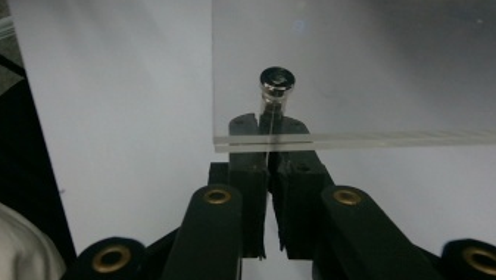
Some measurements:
the small metal corner post at (276, 86) depth value ... 8 centimeters
the spot at (114, 100) / the small metal corner post at (276, 86) distance ... 13 centimeters
the spot at (114, 100) distance to camera ... 18 centimeters
